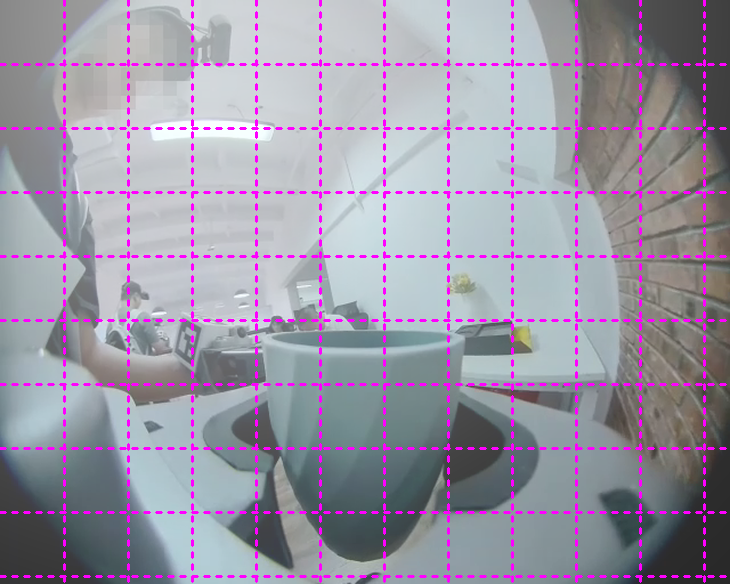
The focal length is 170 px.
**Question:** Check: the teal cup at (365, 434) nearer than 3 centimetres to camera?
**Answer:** No

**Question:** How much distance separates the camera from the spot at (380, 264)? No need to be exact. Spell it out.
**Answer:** One hundred sixty-one centimetres

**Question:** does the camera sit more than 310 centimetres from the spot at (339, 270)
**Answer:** No

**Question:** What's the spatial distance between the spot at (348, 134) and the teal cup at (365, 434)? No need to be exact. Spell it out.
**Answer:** Two hundred forty centimetres

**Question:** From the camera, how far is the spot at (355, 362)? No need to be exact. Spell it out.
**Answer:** Five centimetres

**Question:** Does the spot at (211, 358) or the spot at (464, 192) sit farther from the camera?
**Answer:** The spot at (464, 192)

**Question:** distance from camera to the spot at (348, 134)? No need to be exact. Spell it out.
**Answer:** One hundred fifty-four centimetres

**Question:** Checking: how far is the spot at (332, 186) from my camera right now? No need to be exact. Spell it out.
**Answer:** One hundred ninety centimetres

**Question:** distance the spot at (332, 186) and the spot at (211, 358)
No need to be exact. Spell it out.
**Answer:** Two hundred twenty-four centimetres

